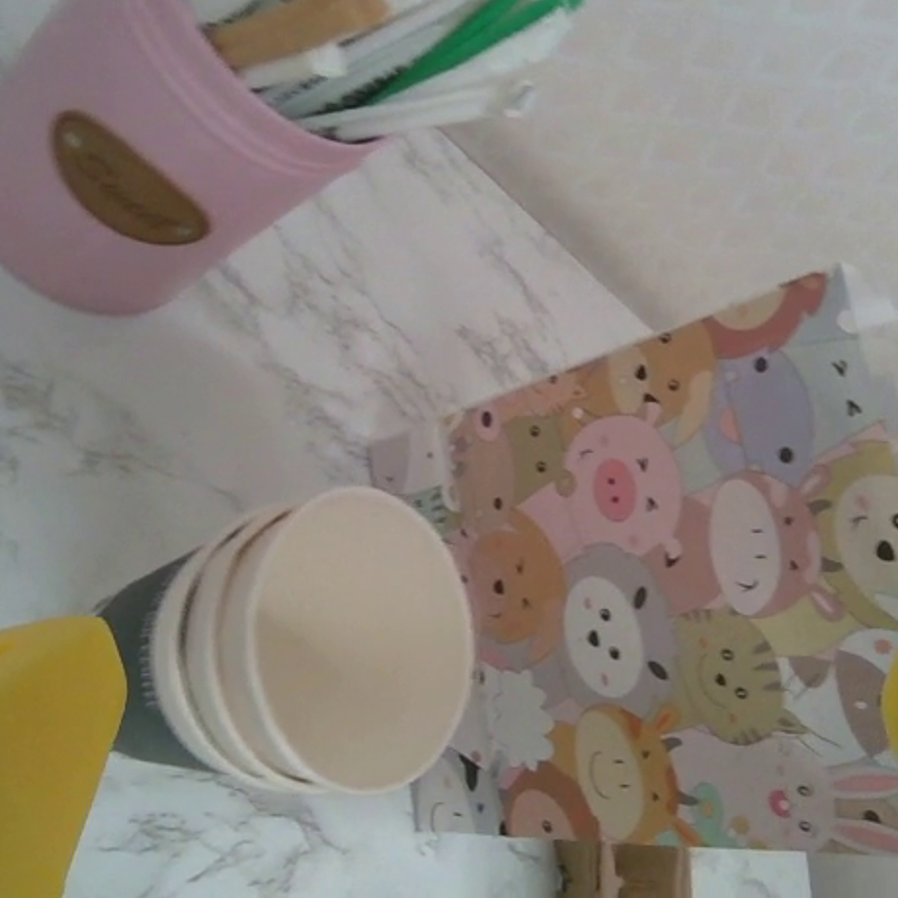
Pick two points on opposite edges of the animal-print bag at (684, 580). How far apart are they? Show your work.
Physical span ≈ 20.5 cm
Endpoints: (655, 337), (716, 847)
Span in pixels = √((716 − 655)² + (847 − 337)²) = 514 px
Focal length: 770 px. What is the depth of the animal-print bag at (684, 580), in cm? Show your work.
Distance = focal length × physical span ÷ span in pixels = 770 × 20.5 ÷ 514 = 30.7 cm
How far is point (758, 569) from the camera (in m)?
0.288
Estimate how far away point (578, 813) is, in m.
0.335
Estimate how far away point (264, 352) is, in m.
0.402
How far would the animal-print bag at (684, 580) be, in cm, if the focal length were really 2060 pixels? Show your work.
Distance = focal length × physical span ÷ span in pixels = 2060 × 20.5 ÷ 514 = 82.2 cm
